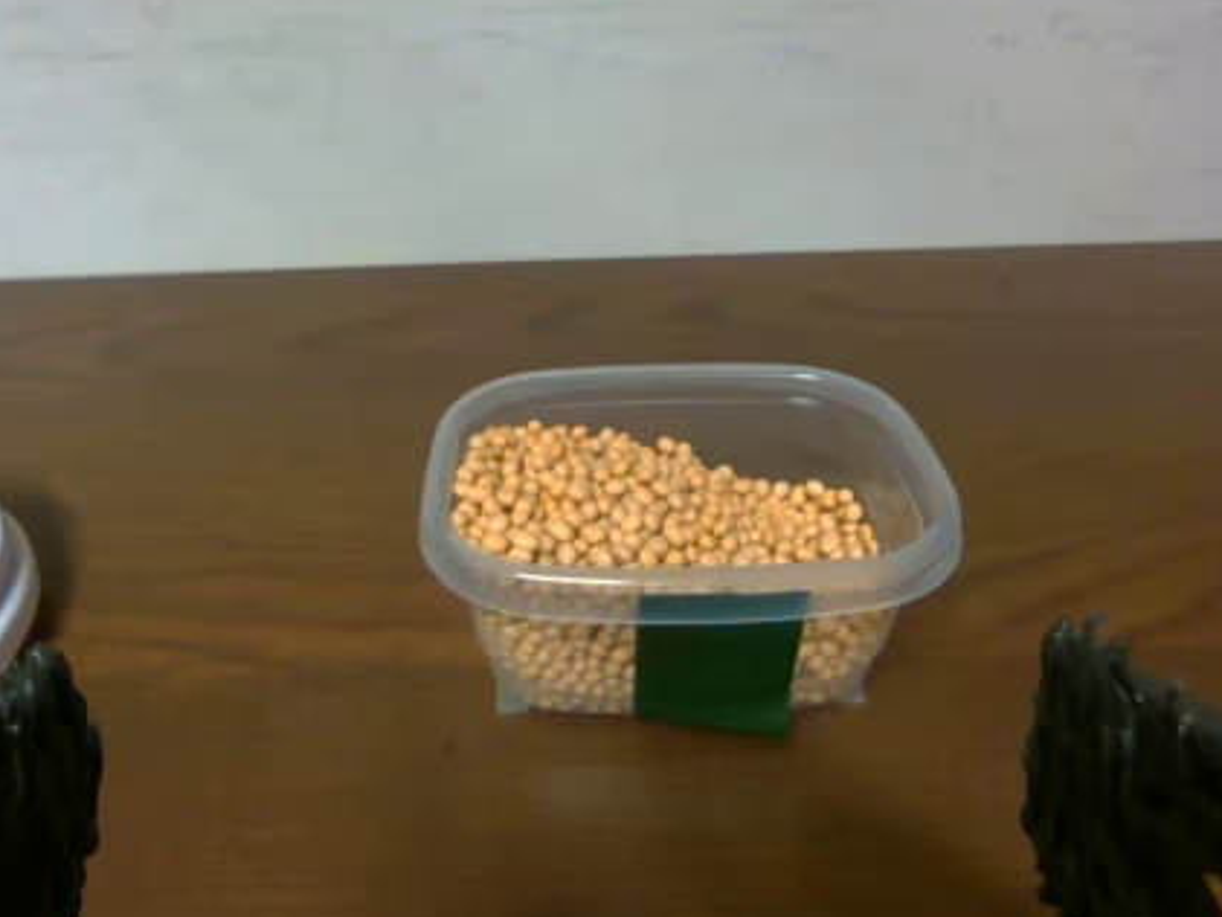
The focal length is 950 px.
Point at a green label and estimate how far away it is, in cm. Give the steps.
Location: (715, 660)
Endpoints: (637, 664), (793, 664)
Size in pixels = 793 - 637 = 156 px
True size ≈ 4.4 cm
Distance from the camera = focal length · true size / size in pixels = 950 · 4.4 / 156 = 26.8 cm
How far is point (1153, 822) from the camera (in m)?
0.07
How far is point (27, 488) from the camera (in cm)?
42.1
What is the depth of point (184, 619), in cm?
34.6
